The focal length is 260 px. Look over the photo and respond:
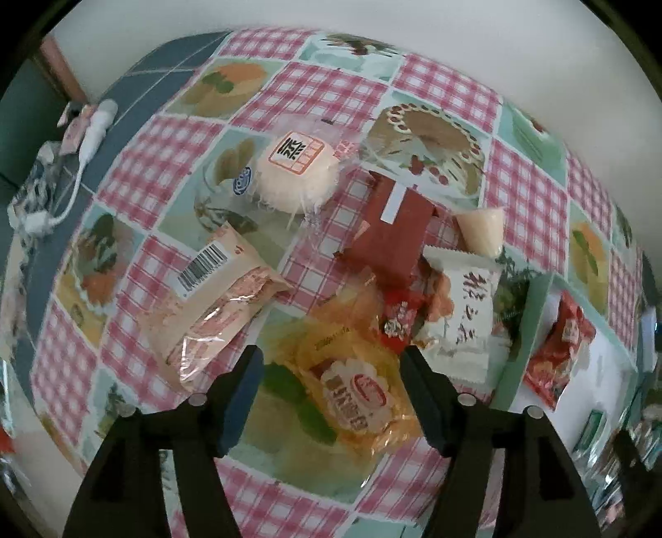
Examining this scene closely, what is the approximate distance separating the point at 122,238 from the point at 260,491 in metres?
0.239

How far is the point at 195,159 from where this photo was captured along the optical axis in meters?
0.189

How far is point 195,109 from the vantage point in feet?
0.670

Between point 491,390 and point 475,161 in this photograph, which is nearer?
point 491,390

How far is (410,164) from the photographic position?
0.190m

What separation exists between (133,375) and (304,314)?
15.1 centimetres

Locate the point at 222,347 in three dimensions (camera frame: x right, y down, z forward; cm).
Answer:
(-6.6, 3.9, 14.4)

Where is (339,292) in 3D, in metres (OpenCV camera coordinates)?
(0.006, 0.005, 0.167)

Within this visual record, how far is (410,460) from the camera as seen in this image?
0.144 meters

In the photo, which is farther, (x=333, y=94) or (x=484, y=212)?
(x=333, y=94)

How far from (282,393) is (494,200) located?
0.771 feet

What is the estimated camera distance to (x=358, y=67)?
0.677 ft

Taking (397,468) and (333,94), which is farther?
(333,94)

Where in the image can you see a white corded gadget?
(96, 128)

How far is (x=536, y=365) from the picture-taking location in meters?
0.137

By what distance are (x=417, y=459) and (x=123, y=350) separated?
242 mm

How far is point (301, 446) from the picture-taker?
14.5cm

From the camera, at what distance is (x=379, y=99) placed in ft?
0.668
